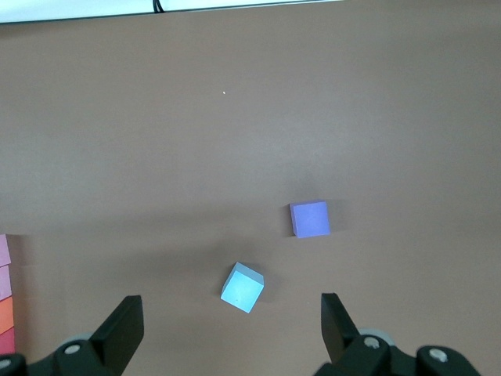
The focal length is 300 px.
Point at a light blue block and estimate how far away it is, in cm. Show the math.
Pixel: (244, 285)
Edge pixels: (233, 305), (252, 270)
Size in the image = √((252 − 233)² + (305 − 270)²) = 40 px
True size ≈ 7.1 cm
Distance = focal length × true size / size in the image = 300 × 7.1 / 40 = 53.2 cm
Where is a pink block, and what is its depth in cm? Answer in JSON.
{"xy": [4, 248], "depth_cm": 60.2}
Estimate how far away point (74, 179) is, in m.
0.60
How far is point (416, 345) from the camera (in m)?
0.62
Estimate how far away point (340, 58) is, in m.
0.59
